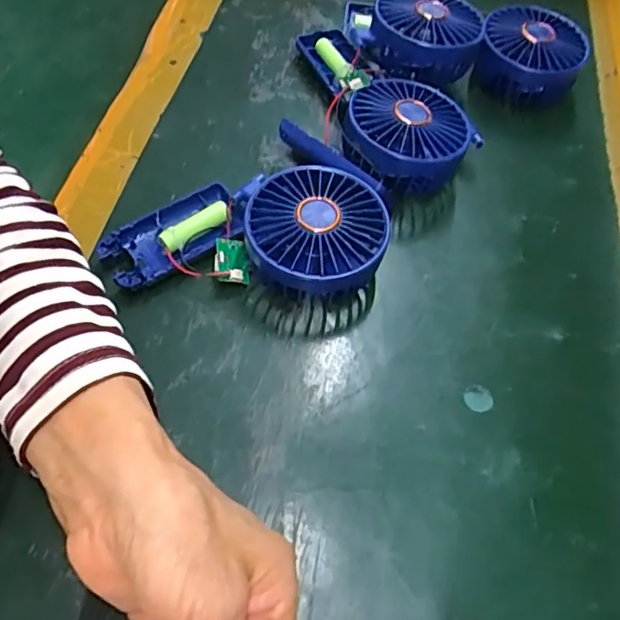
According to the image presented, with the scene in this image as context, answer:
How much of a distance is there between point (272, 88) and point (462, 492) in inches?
13.38

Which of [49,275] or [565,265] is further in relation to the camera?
[565,265]

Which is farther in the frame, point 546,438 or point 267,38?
point 267,38

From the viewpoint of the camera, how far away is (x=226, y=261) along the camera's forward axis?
13.71 inches

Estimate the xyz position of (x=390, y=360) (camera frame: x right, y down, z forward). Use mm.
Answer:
(49, 30, 340)

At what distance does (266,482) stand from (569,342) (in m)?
0.206

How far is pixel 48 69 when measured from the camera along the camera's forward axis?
1.608 meters

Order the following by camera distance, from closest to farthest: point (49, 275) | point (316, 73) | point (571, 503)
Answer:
point (49, 275) < point (571, 503) < point (316, 73)

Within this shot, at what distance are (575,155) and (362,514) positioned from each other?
332mm

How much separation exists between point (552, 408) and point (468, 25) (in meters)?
0.298

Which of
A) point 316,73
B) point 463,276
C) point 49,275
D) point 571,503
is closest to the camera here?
point 49,275

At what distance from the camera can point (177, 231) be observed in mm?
357

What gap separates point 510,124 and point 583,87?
0.067 meters

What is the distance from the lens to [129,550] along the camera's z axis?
0.640ft

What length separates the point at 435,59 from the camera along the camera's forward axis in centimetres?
42.7

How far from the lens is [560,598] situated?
0.280 metres

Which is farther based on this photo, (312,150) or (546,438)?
(312,150)

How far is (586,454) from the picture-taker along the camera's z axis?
0.316m

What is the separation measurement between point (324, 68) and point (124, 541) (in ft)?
1.287

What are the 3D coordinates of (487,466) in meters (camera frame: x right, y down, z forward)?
(0.097, 0.085, 0.308)

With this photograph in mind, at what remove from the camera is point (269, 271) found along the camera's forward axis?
328 millimetres

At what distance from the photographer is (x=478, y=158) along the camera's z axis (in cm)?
44.3

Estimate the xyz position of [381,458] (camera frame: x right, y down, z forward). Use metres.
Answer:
(0.039, 0.080, 0.305)
